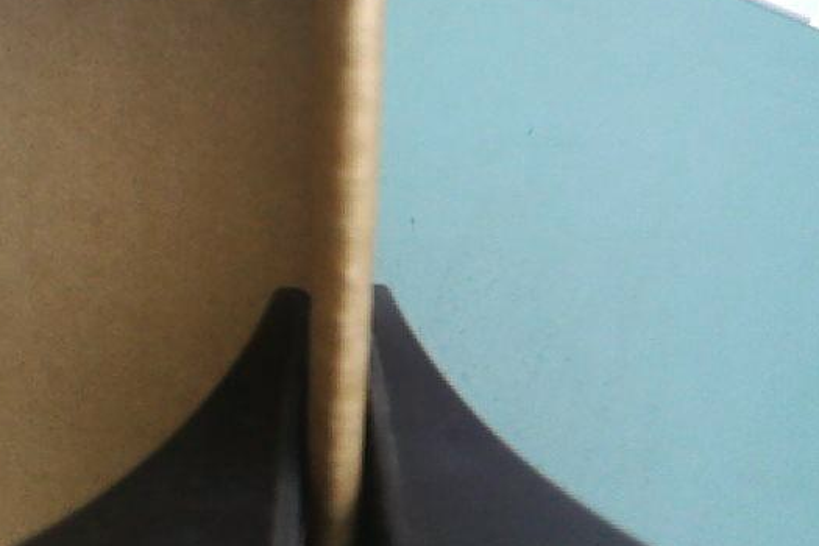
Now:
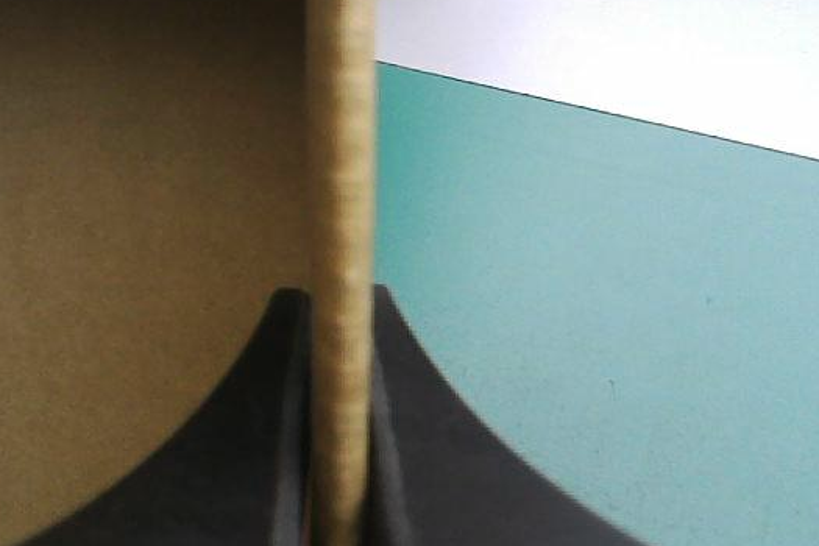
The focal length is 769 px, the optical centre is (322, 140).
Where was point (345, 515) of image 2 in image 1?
moved
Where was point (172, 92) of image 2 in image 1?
out of view
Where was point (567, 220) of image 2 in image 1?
[389, 24]
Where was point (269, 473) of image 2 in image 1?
on the gripper
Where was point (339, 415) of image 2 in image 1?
moved
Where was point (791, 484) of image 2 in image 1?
[569, 327]
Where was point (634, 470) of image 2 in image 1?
[416, 312]
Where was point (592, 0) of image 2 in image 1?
out of view
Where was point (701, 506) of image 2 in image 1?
[477, 349]
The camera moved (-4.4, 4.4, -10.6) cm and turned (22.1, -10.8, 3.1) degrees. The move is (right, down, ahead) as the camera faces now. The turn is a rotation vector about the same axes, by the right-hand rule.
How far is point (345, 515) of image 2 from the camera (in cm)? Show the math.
In image 1: it moved, so can't triangulate
Depth by eye ≈ 8.0 cm
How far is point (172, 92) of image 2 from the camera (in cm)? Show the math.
In image 1: out of view, so can't triangulate
Depth by eye ≈ 19.5 cm
